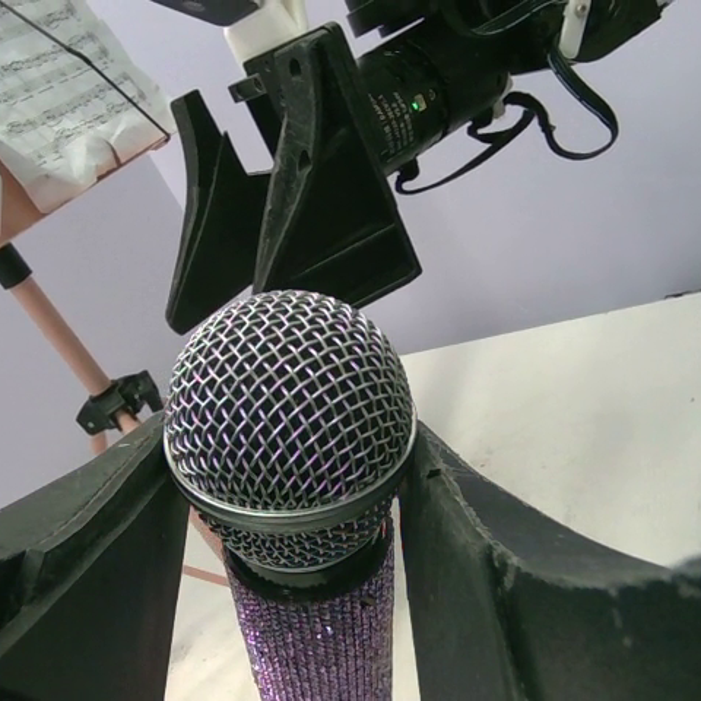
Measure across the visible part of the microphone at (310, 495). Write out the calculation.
Physical span ≈ 3.7 cm
Edges: (186, 495), (393, 495)
Span in the image = 393 − 186 = 207 px
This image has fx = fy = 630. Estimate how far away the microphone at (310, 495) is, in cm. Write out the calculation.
Depth = focal length × physical span / span in the image = 630 × 3.7 / 207 = 11.3 cm
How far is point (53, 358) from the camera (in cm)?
83.1
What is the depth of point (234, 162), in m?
0.322
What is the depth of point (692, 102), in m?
0.677
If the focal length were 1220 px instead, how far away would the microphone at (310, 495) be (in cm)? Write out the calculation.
Depth = focal length × physical span / span in the image = 1220 × 3.7 / 207 = 21.8 cm
